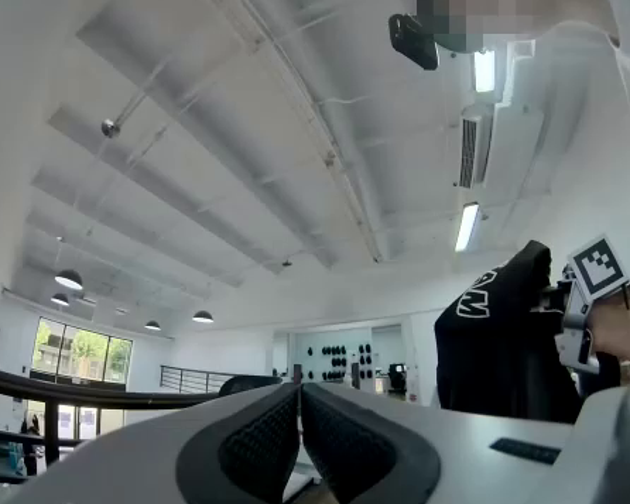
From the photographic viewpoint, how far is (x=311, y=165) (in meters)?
2.808

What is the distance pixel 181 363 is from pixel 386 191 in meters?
7.636

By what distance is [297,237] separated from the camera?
3.987 meters

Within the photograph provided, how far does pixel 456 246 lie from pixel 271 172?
10.221ft

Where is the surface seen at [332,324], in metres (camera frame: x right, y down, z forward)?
(0.434, 1.689, 4.829)

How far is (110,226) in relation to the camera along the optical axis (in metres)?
3.170

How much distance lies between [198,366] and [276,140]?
6.569 metres

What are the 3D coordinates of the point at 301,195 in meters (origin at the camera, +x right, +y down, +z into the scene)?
(-0.202, -0.888, 3.318)

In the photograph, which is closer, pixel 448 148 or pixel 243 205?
pixel 448 148

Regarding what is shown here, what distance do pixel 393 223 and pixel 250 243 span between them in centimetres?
294.1

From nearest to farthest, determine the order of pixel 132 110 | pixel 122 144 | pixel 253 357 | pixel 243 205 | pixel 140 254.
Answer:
pixel 132 110, pixel 122 144, pixel 243 205, pixel 140 254, pixel 253 357

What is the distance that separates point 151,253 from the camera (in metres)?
4.223

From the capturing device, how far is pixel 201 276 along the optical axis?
5302 millimetres

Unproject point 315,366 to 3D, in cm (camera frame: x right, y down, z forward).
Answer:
(6.4, 338.2, 575.9)

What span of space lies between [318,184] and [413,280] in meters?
2.991

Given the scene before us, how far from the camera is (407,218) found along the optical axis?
11.758 ft

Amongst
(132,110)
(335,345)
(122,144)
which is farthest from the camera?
(335,345)

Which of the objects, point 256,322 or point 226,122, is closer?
point 226,122

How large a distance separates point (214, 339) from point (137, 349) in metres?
3.035

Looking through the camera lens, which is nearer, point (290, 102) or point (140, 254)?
point (290, 102)

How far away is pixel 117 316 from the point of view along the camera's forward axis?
4.824 m

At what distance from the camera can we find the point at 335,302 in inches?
194.63

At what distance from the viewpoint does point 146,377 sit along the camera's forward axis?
208.57 inches
